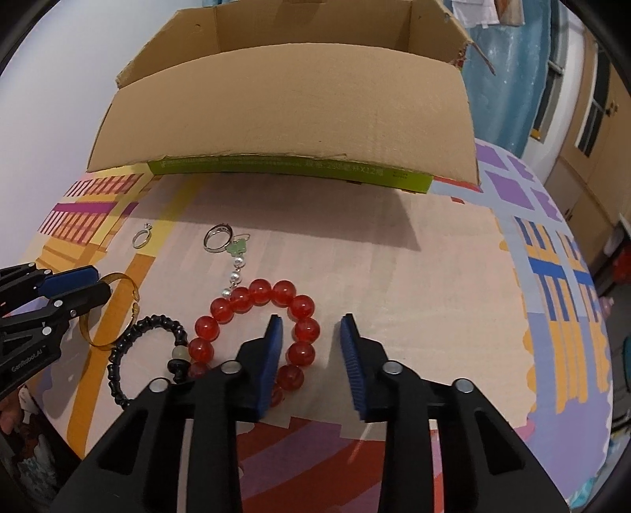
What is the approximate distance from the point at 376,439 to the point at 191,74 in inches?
10.12

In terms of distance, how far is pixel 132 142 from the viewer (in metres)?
0.130

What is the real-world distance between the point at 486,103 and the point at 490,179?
3.890 ft

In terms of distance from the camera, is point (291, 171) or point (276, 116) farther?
point (291, 171)

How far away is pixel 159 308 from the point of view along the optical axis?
0.445 feet

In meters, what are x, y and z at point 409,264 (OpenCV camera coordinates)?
(0.067, 0.000, 0.153)

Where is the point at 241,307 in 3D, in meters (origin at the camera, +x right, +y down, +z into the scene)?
(-0.038, 0.024, 0.131)

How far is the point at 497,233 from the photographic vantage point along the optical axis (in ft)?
0.559

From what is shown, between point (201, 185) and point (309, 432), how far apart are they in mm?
220

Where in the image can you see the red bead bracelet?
(205, 329)

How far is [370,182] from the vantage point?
0.200m

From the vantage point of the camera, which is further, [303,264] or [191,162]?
[191,162]

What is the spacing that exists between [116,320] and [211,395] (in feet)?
0.419

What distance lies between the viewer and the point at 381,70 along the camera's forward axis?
10.5 cm

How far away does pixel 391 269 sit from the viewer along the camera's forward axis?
15.1 centimetres

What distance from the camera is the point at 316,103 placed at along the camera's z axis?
4.38 inches

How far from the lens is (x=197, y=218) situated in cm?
18.2
